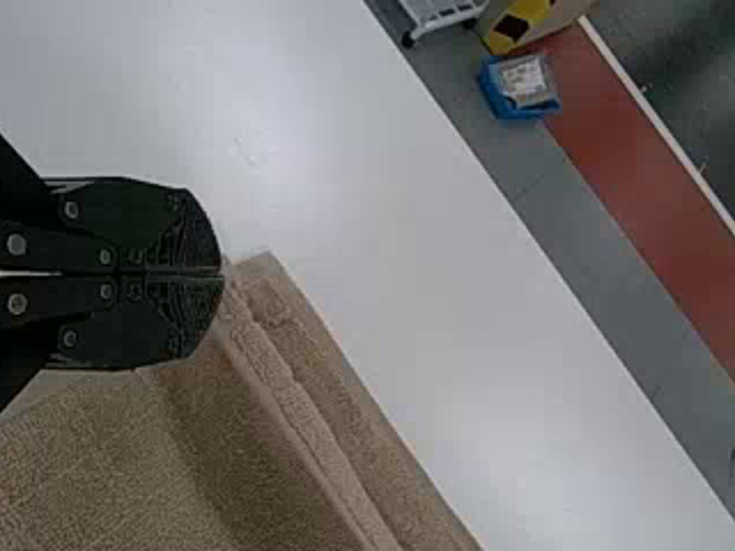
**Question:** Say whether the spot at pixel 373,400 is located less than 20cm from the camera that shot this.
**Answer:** Nope

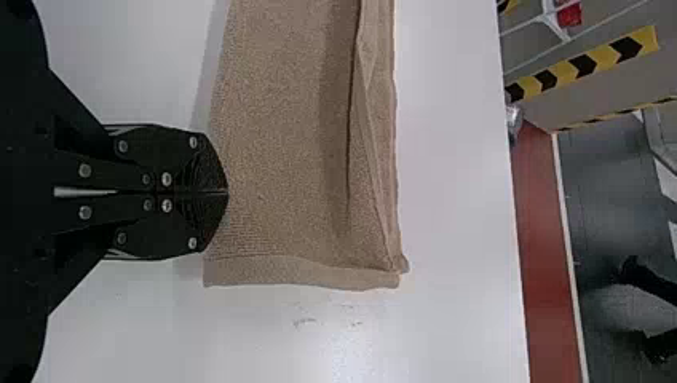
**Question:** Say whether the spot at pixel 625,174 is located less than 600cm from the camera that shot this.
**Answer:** Yep

